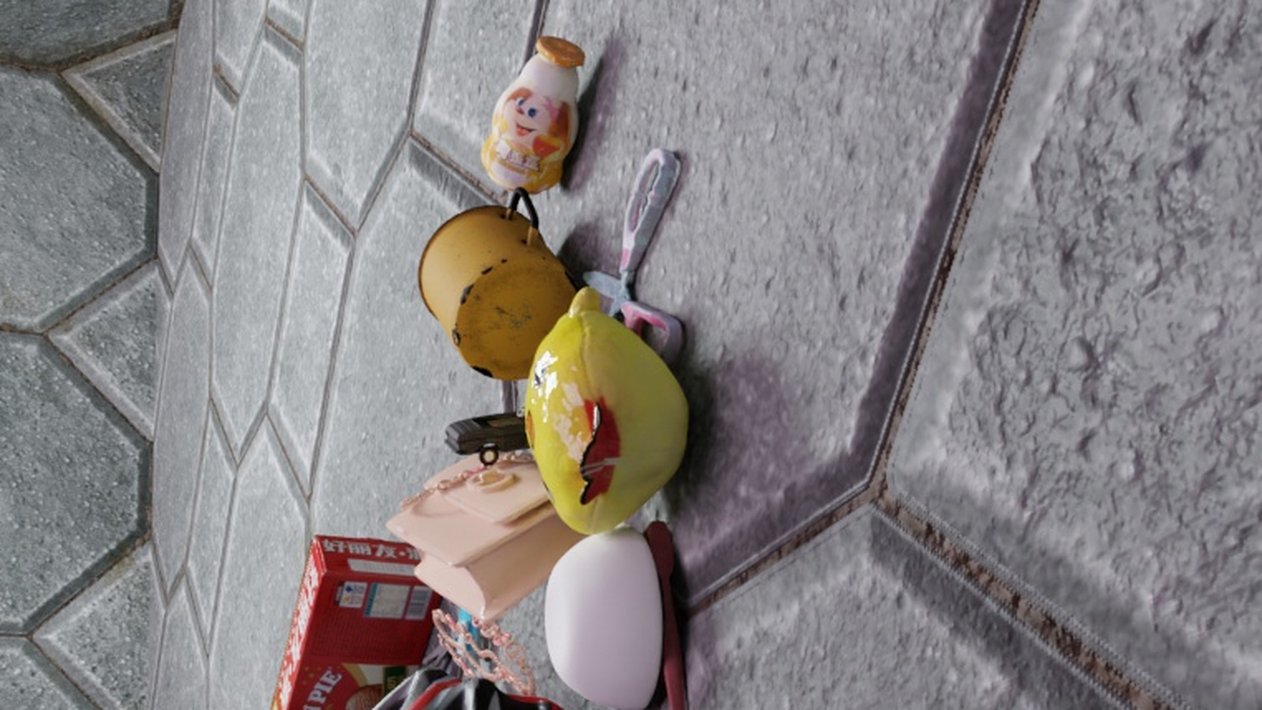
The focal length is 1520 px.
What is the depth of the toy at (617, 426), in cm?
93.7
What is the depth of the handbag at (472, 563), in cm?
109.9
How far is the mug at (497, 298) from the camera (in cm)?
108.8
